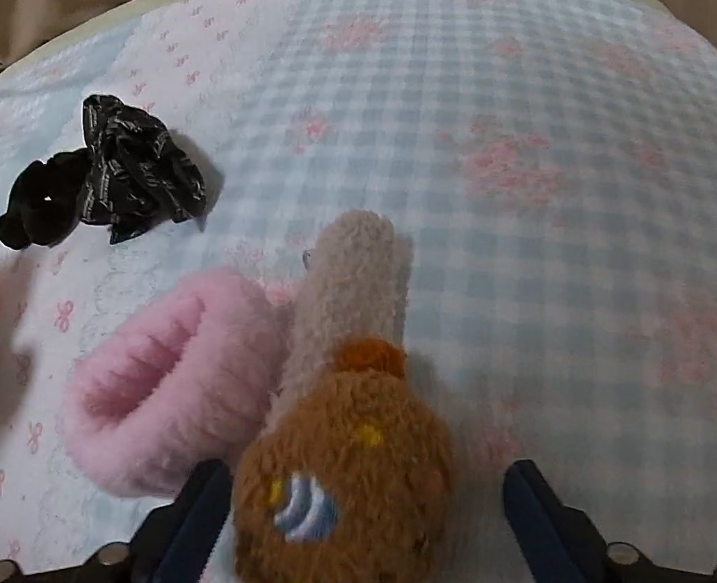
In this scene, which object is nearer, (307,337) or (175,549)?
(175,549)

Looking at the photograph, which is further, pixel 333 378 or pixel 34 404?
pixel 34 404

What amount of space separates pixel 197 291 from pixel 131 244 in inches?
4.00

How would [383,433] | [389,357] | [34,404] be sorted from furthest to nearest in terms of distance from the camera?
[34,404]
[389,357]
[383,433]

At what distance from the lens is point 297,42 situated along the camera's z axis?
249 mm

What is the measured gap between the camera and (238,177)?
0.193 meters

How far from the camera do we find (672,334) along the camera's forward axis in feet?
0.412

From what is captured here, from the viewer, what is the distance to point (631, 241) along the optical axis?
0.146 m

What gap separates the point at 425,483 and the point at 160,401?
0.226 feet

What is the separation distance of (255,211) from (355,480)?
0.426 feet

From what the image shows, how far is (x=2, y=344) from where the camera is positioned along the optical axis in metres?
0.178

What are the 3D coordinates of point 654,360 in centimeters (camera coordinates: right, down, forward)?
(10.5, 2.1, 12.3)

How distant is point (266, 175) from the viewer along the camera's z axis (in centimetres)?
19.0

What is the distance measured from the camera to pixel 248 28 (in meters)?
0.274

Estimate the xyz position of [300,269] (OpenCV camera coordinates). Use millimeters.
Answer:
(-22, -9, 162)

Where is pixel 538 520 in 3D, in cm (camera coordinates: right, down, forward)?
(4.0, 4.9, 7.8)

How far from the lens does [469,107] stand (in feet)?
0.635

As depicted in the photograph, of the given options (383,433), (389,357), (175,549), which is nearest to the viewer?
(175,549)

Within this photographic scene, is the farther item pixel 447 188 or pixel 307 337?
pixel 447 188

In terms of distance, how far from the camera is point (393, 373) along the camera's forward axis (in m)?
0.110

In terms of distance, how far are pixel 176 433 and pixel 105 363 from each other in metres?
0.031

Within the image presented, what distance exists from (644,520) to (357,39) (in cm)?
28.8

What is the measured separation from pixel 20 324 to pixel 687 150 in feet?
1.217
